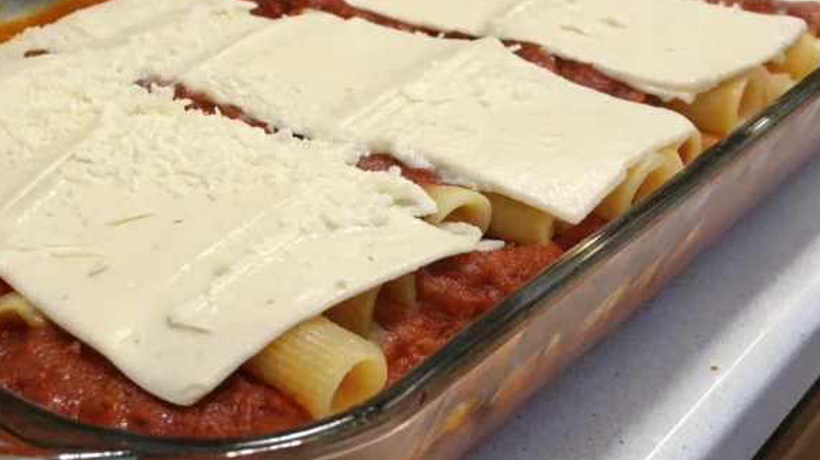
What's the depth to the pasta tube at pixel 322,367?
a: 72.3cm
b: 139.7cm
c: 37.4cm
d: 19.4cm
c: 37.4cm
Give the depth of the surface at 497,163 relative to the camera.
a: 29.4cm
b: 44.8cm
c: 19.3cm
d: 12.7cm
b: 44.8cm
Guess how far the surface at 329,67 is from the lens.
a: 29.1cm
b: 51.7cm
b: 51.7cm
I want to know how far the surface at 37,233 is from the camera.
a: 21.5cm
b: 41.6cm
b: 41.6cm
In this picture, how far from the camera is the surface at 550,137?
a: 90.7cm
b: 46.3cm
b: 46.3cm
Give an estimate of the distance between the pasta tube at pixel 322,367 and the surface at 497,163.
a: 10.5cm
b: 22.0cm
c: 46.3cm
a: 10.5cm
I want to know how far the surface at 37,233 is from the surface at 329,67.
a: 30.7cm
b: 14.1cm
b: 14.1cm
